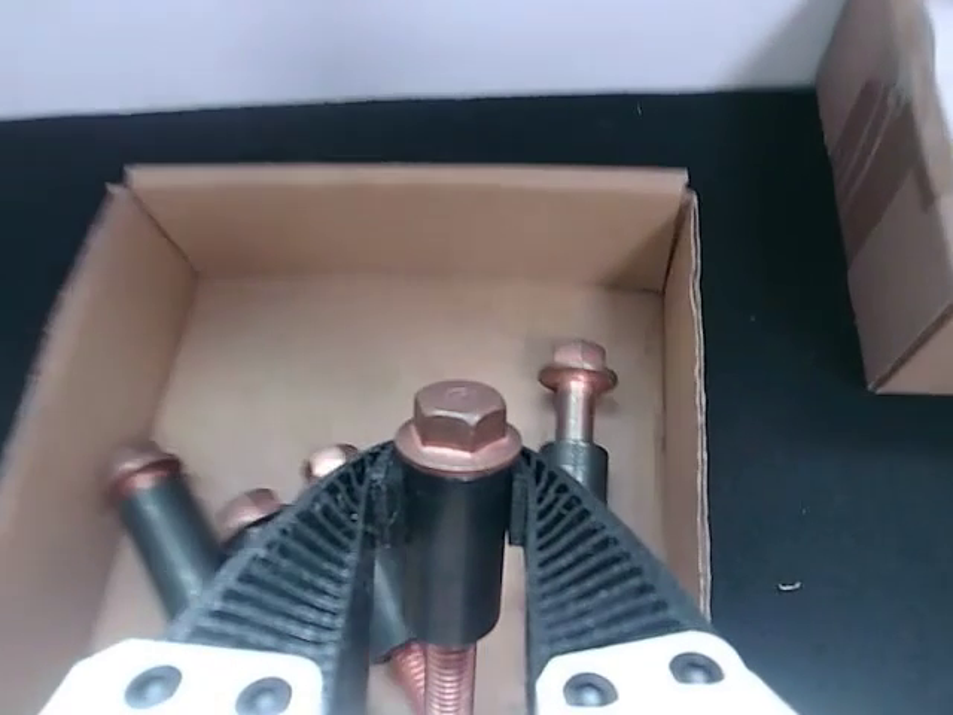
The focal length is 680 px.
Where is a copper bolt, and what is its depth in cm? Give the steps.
Location: (577, 373)
Opposite edges: (568, 343), (592, 428)
Span in pixels = sqrt((592 - 568)^2 + (428 - 343)^2) = 88 px
True span: about 2.6 cm
Distance from the camera = focal length * true span / span in pixels = 680 * 2.6 / 88 = 20.1 cm
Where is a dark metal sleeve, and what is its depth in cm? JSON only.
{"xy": [167, 525], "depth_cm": 19.0}
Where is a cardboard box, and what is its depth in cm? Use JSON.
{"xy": [253, 316], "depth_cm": 24.2}
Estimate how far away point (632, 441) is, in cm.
20.0
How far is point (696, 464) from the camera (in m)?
0.175
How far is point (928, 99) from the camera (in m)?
0.180
